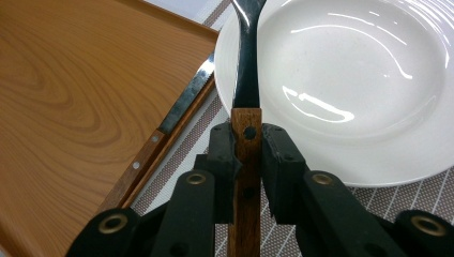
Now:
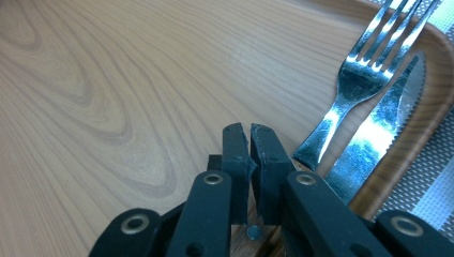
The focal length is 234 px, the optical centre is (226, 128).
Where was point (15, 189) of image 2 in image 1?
out of view
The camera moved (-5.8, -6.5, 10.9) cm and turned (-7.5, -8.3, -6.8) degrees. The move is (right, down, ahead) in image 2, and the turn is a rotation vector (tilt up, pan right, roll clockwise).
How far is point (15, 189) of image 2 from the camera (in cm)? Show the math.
In image 1: out of view, so can't triangulate
Depth ≈ 15.5 cm
